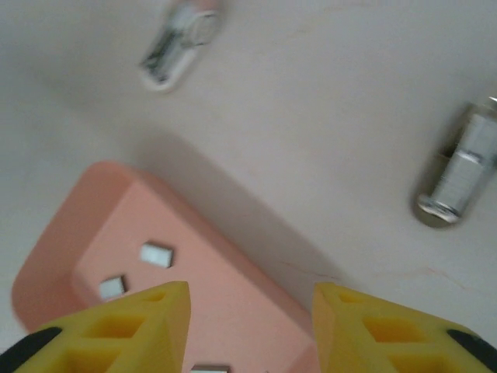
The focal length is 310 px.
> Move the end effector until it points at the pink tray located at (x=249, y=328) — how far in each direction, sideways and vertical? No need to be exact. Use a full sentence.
Move the gripper 0 cm to the left and 9 cm down.
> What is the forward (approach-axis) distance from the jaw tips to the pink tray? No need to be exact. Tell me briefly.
That'd be 6 cm.
